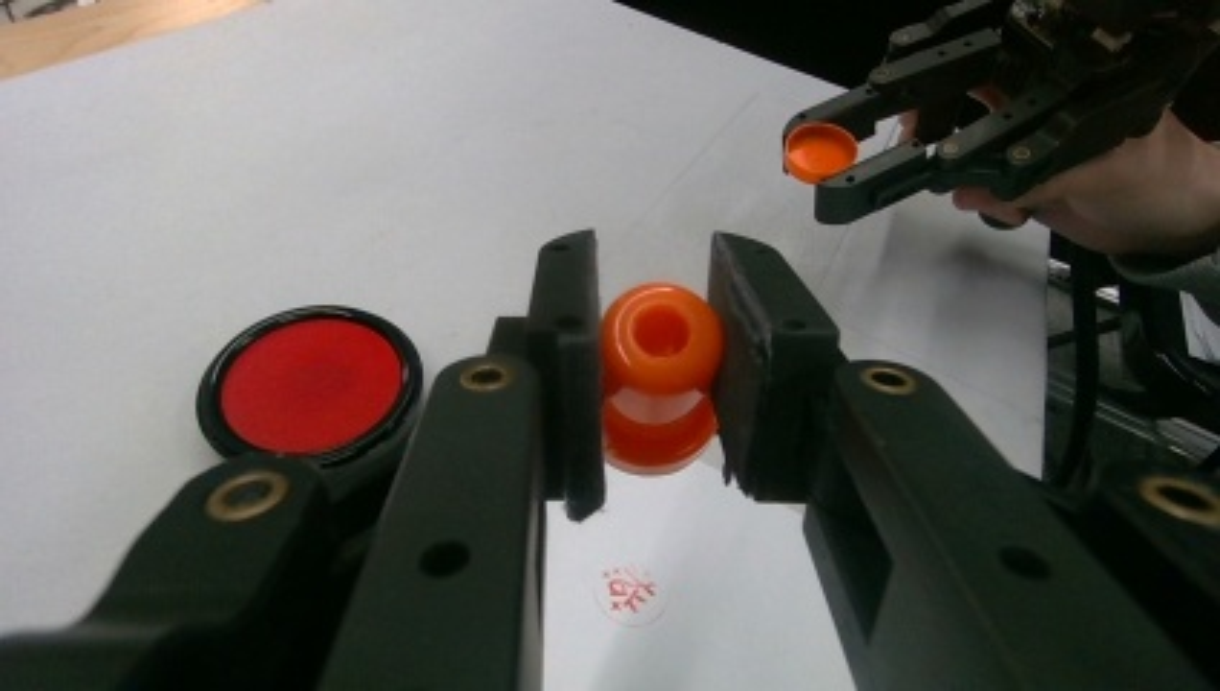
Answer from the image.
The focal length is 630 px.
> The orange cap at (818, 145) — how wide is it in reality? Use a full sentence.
The physical width of the orange cap at (818, 145) comes out to 1.0 inches.
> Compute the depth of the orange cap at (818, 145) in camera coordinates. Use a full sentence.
From the viewpoint of this photo, the orange cap at (818, 145) is 9.5 inches away.
